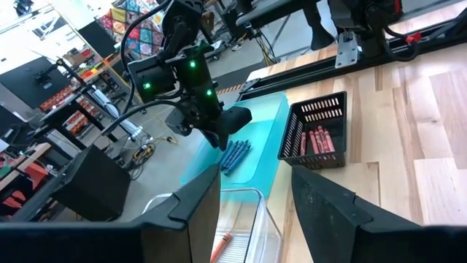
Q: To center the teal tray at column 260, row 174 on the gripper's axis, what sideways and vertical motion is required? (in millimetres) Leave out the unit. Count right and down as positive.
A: 31, 148
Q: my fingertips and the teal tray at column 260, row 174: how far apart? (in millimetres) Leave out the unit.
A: 302
